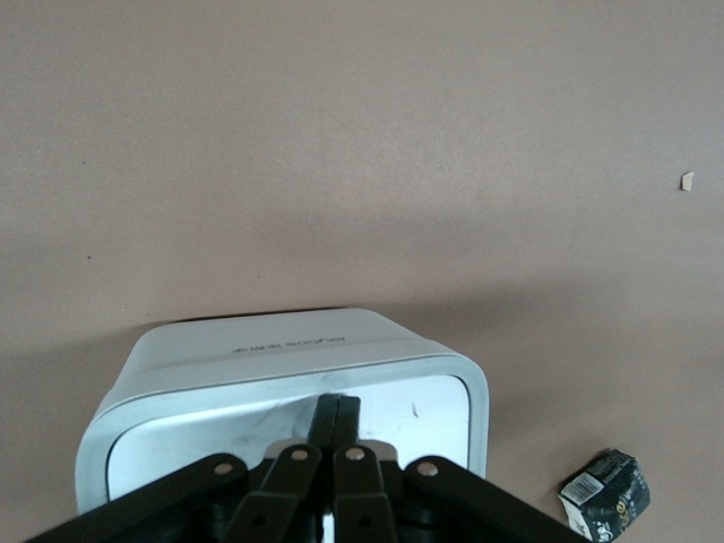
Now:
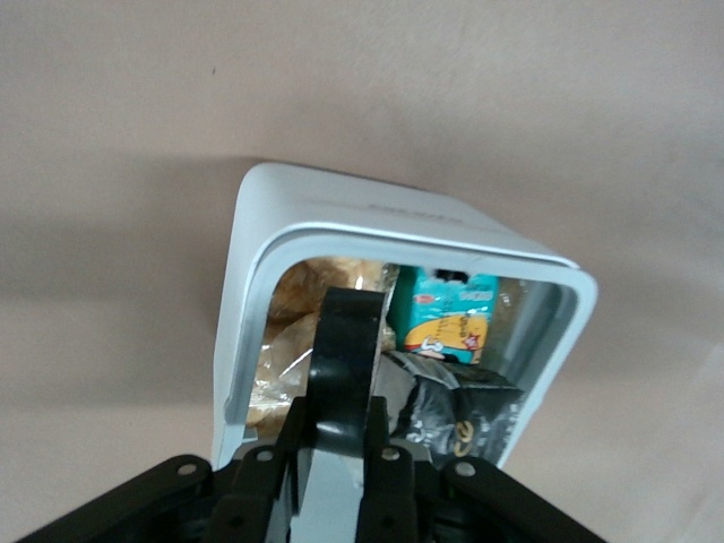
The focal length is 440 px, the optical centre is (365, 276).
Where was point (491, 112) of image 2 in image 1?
[378, 218]
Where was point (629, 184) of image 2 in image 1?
[549, 243]
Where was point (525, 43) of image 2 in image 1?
[388, 151]
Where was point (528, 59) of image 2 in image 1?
[396, 163]
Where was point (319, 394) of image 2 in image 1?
moved
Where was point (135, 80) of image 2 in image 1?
[12, 285]
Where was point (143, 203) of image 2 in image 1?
[42, 397]
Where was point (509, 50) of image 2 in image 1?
[374, 161]
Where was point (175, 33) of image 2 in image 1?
[44, 234]
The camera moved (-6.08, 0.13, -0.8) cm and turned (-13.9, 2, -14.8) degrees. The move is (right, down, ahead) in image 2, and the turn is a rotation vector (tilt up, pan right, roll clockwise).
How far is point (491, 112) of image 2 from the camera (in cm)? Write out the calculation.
Same point in image 1: (378, 218)
Lens distortion: small
With the camera's turn undone = (378, 218) rotated by (13.9, -2, 14.8) degrees = (393, 109)
Disparity in x = 393 - 491 = -98 px
Pixels from centre = 393 - 365 = 28 px
Depth = (focal length × move right - pixels from centre × move ahead) / disparity = (440 × (-6.08) - 28 × (-0.8)) / (-98) = (-2675.2 - (-22.4)) / (-98) = -2652.8 / (-98) = 27.1 cm
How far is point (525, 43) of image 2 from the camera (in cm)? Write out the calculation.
Same point in image 1: (388, 151)
Lens distortion: small
With the camera's turn undone = (388, 151) rotated by (13.9, -2, 14.8) degrees = (423, 36)
Disparity in x = 423 - 525 = -102 px
Pixels from centre = 423 - 365 = 58 px
Depth = (focal length × move right - pixels from centre × move ahead) / disparity = (440 × (-6.08) - 58 × (-0.8)) / (-102) = (-2675.2 - (-46.4)) / (-102) = -2628.8 / (-102) = 25.8 cm
